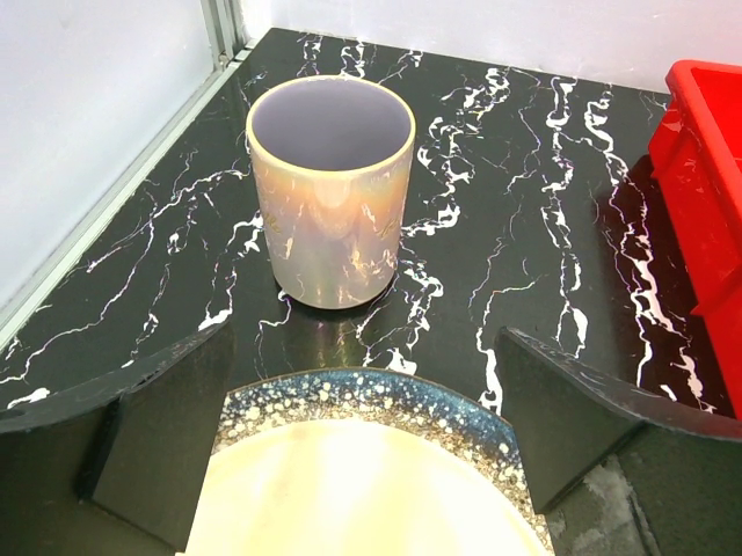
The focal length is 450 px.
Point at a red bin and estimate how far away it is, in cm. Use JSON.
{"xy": [697, 141], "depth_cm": 32.0}
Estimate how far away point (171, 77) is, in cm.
47.2
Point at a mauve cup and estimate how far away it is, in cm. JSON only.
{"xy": [331, 138], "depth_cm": 27.4}
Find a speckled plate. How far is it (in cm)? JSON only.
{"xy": [406, 402], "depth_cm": 24.5}
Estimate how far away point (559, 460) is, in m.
0.100
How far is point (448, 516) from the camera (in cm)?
21.7
